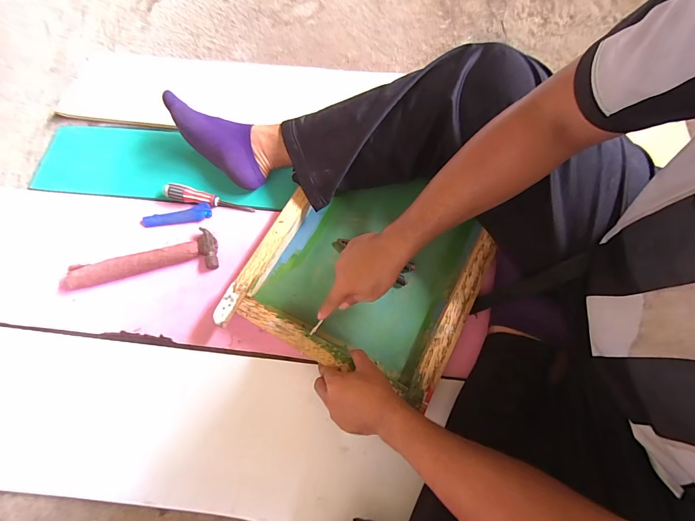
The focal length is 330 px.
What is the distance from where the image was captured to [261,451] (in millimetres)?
523

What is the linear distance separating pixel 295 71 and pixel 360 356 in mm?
660

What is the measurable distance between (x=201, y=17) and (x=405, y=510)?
111.7 centimetres

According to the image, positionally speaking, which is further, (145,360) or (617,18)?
(617,18)

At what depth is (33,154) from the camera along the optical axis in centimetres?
71.6

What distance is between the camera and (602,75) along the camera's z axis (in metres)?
0.286

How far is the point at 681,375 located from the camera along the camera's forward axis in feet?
0.858

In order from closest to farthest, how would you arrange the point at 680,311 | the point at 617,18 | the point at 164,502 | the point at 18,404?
1. the point at 680,311
2. the point at 164,502
3. the point at 18,404
4. the point at 617,18

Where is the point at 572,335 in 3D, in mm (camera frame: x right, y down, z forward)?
(320, 107, 472)

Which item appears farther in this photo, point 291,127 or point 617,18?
point 617,18

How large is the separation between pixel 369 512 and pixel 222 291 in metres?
0.424

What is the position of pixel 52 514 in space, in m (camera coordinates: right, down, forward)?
(-0.444, 0.382, 0.498)

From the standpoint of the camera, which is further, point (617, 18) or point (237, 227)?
point (617, 18)

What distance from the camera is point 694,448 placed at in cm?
25.5

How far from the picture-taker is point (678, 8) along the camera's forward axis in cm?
23.2

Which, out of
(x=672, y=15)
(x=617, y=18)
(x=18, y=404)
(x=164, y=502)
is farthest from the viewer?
(x=617, y=18)

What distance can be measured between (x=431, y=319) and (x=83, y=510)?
61.4 centimetres

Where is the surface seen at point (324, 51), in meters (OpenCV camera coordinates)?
(-0.054, -0.485, 0.768)

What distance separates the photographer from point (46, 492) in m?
0.501

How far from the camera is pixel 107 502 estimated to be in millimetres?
504

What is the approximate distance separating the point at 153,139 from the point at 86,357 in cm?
43.9

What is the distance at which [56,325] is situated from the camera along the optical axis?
580mm

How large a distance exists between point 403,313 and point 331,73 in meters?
0.572
